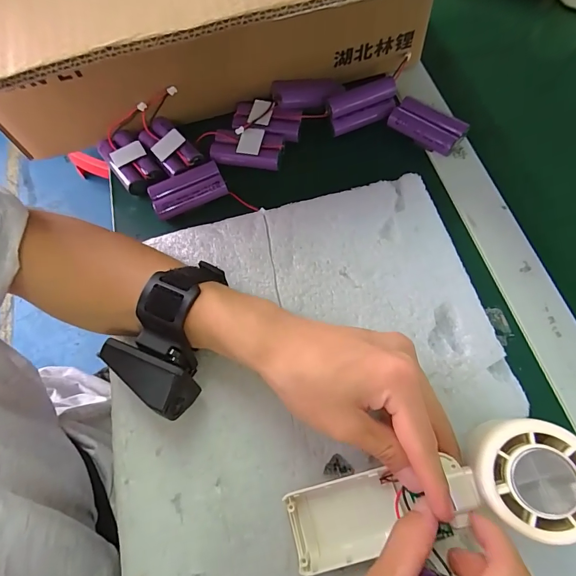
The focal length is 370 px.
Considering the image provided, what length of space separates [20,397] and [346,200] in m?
0.299

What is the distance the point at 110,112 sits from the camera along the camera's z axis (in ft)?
1.129

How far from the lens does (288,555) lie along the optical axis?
22.5 centimetres

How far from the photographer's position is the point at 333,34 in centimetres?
32.7

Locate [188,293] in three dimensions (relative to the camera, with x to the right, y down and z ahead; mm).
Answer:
(-63, 4, 234)

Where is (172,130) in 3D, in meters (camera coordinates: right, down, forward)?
(-0.108, -0.147, 0.348)

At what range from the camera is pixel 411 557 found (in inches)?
7.10

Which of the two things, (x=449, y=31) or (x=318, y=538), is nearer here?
(x=318, y=538)

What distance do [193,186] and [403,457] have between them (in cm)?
26.8

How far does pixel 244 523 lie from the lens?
234 mm

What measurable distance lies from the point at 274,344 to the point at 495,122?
0.564 m

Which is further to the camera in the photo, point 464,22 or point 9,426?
point 464,22

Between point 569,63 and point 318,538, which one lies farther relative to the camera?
point 569,63

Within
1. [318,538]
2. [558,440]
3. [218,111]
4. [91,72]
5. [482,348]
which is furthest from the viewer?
[218,111]

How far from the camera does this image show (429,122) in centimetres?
33.9

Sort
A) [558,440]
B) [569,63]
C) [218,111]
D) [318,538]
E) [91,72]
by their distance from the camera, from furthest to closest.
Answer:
[569,63], [218,111], [91,72], [318,538], [558,440]

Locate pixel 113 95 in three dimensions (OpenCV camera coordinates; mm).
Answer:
(-154, -169, 328)

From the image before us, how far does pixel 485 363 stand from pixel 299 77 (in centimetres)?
30.8

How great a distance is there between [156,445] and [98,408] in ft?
0.562

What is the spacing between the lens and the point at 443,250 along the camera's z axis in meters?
0.299

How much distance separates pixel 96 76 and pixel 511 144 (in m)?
0.579

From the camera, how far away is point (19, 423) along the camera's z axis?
251mm

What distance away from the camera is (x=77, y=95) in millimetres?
322
